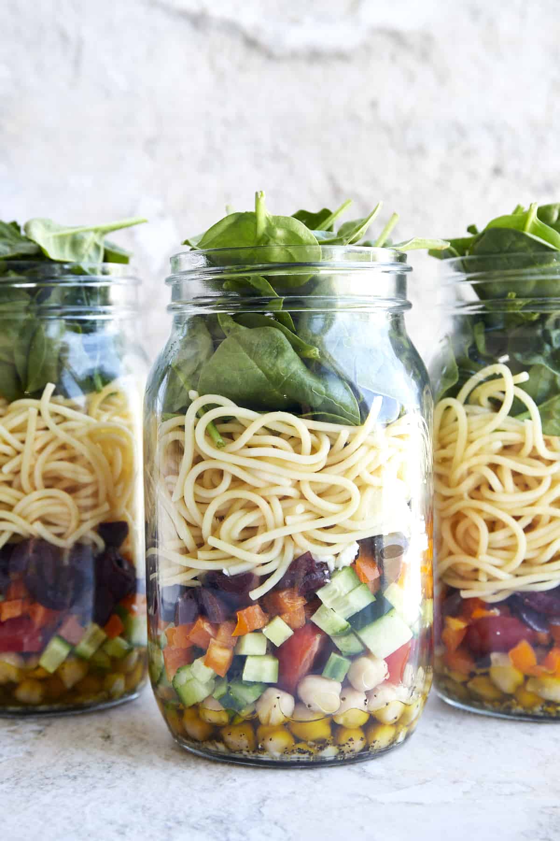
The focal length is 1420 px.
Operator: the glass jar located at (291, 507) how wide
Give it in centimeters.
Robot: approx. 9.3 cm
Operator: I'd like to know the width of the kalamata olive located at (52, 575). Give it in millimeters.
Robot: approx. 23 mm
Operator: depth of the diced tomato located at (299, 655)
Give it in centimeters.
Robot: approx. 46.4 cm
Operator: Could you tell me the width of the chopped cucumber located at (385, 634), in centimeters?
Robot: approx. 1.6 cm
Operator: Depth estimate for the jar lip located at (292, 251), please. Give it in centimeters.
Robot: approx. 46.7 cm
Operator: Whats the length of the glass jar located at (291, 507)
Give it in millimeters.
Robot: approx. 170 mm
